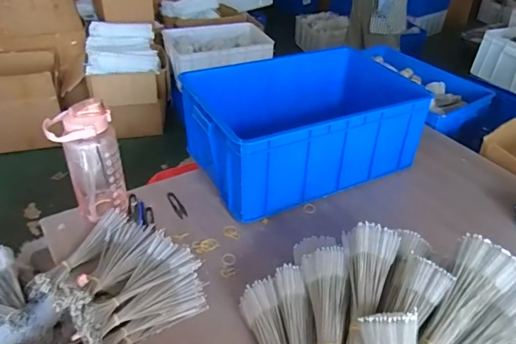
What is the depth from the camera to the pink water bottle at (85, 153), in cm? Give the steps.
Opposite edges: (73, 104), (123, 212)
True span parallel to the image plane ≈ 27.1 cm
Span in pixels = √((123 − 73)² + (212 − 104)²) = 119 px
Focal length ≈ 440 px
Distance from the camera = focal length × true span ÷ span in pixels = 440 × 27.1 ÷ 119 = 100.2 cm
